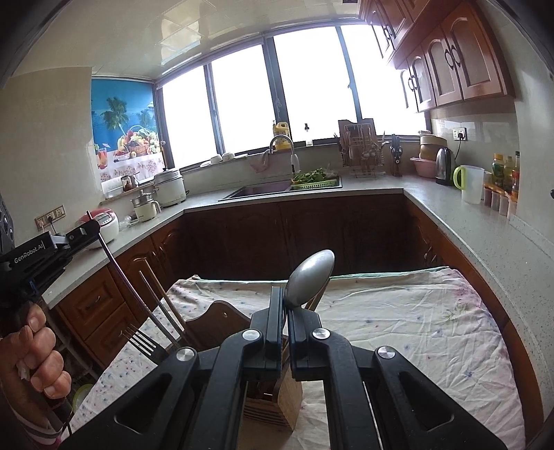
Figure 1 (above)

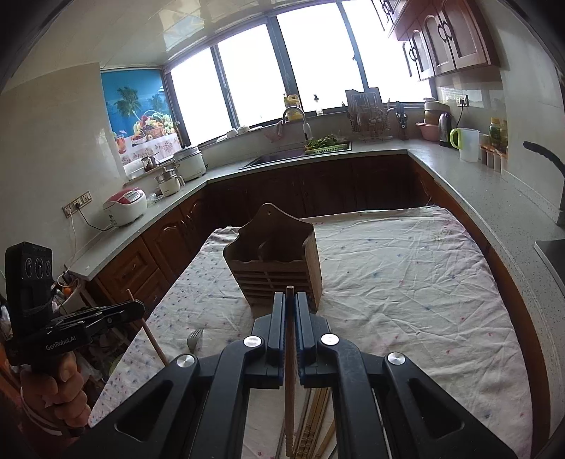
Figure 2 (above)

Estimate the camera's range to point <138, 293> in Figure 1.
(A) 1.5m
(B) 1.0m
(B) 1.0m
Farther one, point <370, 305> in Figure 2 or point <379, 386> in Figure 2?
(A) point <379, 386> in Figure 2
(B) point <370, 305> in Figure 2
(B) point <370, 305> in Figure 2
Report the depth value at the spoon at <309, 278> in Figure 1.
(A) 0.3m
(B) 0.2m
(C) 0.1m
(C) 0.1m
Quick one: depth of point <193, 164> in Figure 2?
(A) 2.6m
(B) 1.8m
(B) 1.8m
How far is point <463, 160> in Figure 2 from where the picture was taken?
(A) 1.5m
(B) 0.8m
(B) 0.8m
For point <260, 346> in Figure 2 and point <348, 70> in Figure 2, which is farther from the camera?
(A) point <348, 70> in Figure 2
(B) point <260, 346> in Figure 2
(A) point <348, 70> in Figure 2
